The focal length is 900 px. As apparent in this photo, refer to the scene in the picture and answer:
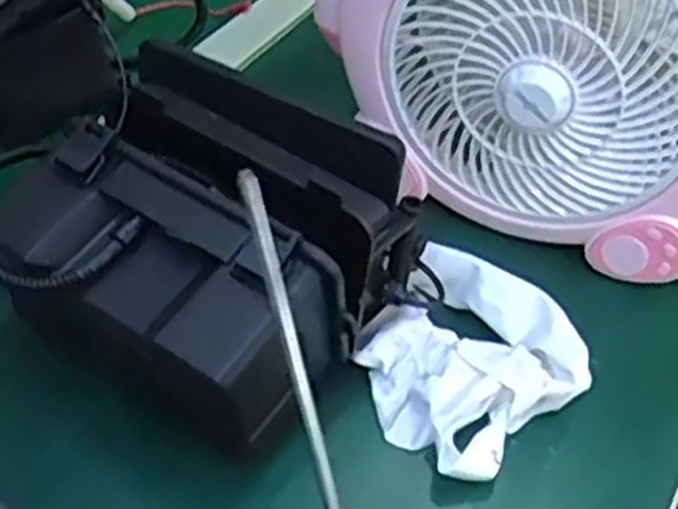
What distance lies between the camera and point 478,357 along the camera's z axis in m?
0.490

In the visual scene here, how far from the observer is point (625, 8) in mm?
447

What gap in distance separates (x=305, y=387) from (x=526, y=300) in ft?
0.720

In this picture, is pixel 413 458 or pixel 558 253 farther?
pixel 558 253

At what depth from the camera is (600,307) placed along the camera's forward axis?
53.1 cm

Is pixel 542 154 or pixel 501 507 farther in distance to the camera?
pixel 542 154

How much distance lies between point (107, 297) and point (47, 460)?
0.123 meters

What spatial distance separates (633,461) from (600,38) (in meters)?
0.227

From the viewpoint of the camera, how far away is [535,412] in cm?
47.6

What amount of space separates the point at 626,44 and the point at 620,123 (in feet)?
0.142

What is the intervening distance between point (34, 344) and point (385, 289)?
7.51 inches

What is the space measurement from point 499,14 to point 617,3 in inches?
2.48

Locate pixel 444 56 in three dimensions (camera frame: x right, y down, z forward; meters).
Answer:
(0.061, -0.114, 0.513)

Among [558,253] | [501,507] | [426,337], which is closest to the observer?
[501,507]

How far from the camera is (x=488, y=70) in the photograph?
0.499 metres

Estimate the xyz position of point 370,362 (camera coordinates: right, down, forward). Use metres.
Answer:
(0.017, 0.059, 0.490)

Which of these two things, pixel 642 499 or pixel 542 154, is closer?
pixel 642 499

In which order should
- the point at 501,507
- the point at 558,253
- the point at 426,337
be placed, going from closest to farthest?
the point at 501,507
the point at 426,337
the point at 558,253

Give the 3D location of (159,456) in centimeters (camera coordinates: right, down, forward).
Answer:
(-9.6, 10.8, 48.7)

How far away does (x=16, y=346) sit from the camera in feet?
1.624

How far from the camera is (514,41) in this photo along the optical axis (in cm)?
48.2

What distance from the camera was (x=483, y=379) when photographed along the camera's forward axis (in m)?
0.477

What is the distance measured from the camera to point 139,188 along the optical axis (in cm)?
44.6
